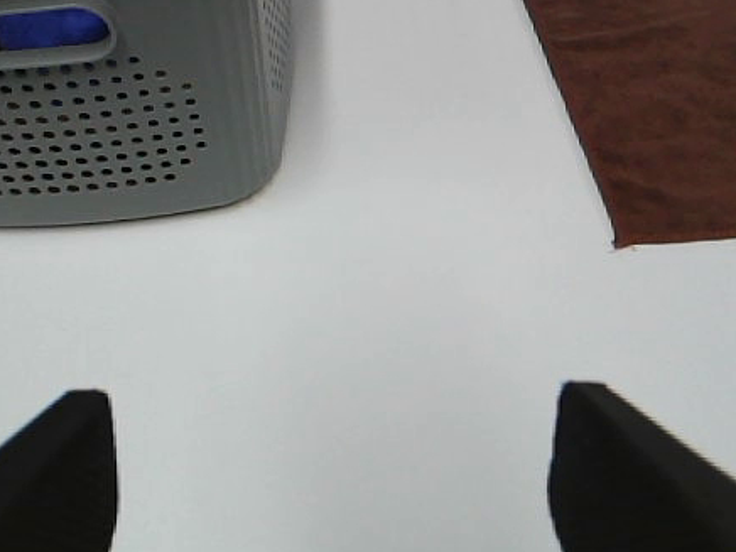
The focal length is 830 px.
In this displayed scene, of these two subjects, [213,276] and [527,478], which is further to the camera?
[213,276]

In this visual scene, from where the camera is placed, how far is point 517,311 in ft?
1.433

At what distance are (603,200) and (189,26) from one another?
25.2 cm

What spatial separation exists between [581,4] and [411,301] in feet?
0.933

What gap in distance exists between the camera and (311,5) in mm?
603

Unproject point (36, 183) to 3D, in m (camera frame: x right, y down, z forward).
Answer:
(-0.179, -0.050, 0.442)

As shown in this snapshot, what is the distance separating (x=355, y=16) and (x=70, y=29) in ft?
0.833

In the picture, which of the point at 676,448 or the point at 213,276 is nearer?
the point at 676,448

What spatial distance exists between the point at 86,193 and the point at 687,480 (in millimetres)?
411

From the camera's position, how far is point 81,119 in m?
0.406

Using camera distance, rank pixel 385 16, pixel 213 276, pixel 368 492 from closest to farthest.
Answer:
1. pixel 368 492
2. pixel 213 276
3. pixel 385 16

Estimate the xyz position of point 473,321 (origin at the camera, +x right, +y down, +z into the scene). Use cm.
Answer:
(5.4, 2.3, 43.4)

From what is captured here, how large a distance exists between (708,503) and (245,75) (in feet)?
1.181

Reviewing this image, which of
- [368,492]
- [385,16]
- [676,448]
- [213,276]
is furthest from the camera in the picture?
[385,16]

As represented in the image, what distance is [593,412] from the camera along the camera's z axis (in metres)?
0.108

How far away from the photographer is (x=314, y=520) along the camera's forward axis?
37.4 cm

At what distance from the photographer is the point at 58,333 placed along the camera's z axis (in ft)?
1.429

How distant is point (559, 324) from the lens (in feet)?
1.415

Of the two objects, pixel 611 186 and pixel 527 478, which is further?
pixel 611 186

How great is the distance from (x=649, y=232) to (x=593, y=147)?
0.224 ft

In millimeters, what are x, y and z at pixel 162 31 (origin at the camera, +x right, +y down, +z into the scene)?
(-93, -111, 369)

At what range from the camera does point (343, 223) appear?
18.74 inches

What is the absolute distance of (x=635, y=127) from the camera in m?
0.513
